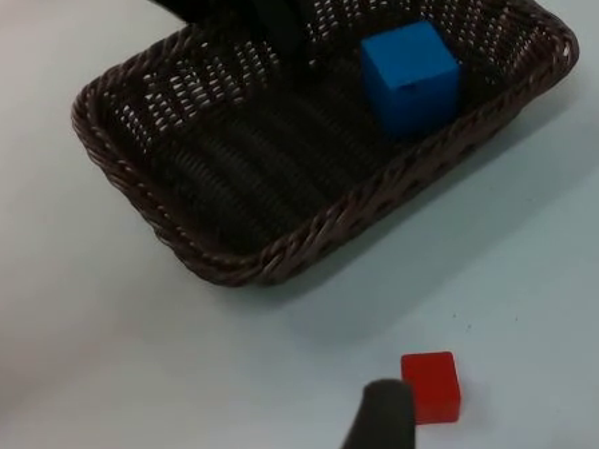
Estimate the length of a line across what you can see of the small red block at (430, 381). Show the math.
Real span ~ 3.8 cm
Edge pixels: (425, 353), (439, 423)
Span in pixels = sqrt((439 - 425)**2 + (423 - 353)**2) = 71 px
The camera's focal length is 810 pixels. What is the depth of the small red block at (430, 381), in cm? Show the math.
Depth = focal length * real span / span in pixels = 810 * 3.8 / 71 = 43.4 cm
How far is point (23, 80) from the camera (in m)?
0.615
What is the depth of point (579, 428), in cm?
44.0
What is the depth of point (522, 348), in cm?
47.0
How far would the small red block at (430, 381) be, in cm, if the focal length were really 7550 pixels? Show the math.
Depth = focal length * real span / span in pixels = 7550 * 3.8 / 71 = 404.1 cm
